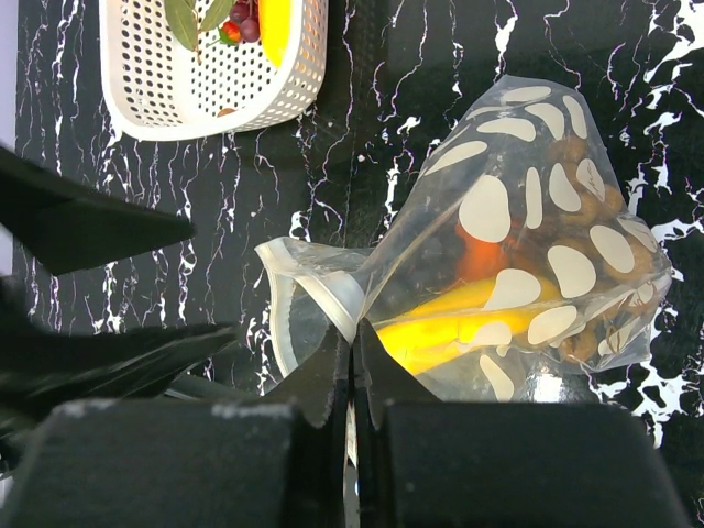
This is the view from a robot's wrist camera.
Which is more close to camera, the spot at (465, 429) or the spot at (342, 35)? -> The spot at (465, 429)
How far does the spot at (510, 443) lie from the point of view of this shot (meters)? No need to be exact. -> 0.03 m
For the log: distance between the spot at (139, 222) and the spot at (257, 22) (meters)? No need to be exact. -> 0.29 m
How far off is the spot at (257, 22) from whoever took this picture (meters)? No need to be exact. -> 0.42 m
